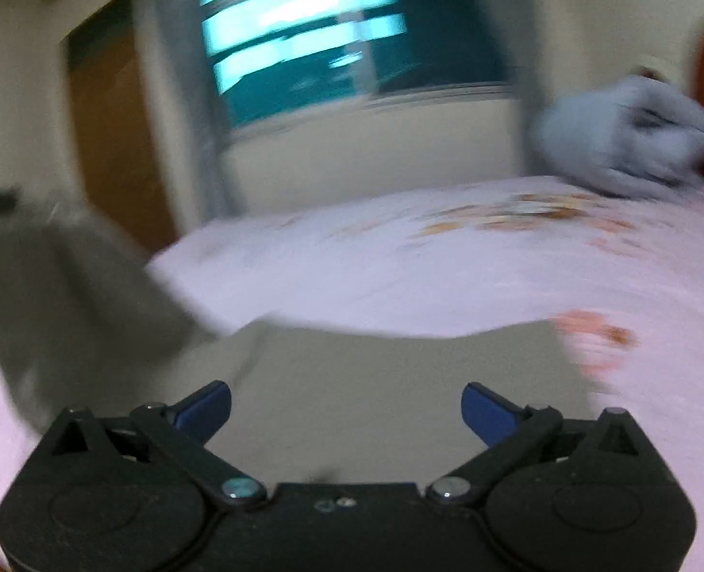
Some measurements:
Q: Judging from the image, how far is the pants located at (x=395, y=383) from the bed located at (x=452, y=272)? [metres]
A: approx 0.254 m
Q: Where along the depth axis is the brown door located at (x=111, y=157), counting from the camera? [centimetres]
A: Around 185.9 cm.
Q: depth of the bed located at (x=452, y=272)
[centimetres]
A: Depth: 50.2 cm.
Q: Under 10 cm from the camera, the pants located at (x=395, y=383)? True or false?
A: False.
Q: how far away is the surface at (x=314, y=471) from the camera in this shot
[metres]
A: 0.220 m, roughly.
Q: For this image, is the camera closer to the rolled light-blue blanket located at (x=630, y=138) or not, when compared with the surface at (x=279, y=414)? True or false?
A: False.
